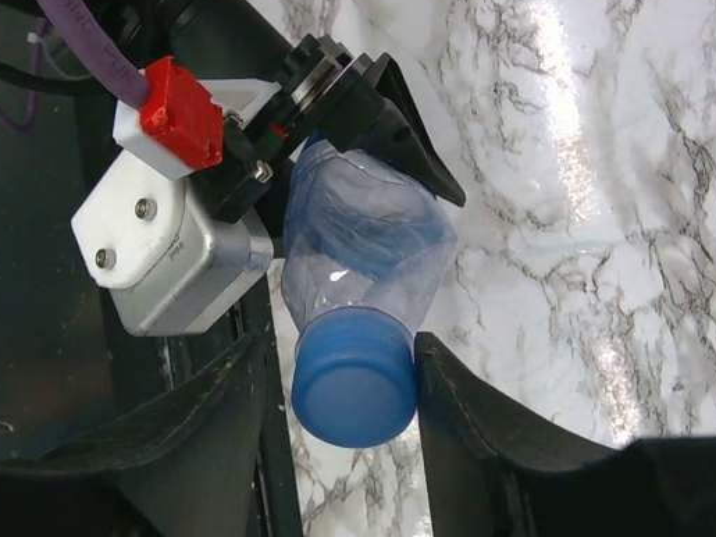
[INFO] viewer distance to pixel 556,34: 36.1 centimetres.
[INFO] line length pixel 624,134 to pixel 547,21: 9.2 centimetres.
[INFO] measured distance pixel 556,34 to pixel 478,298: 18.4 centimetres.
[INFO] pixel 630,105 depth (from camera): 34.8 centimetres.
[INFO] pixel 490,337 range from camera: 37.7 centimetres.
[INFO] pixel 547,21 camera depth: 36.3 centimetres.
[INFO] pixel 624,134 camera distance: 34.9 centimetres.
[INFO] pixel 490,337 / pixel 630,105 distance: 17.6 centimetres.
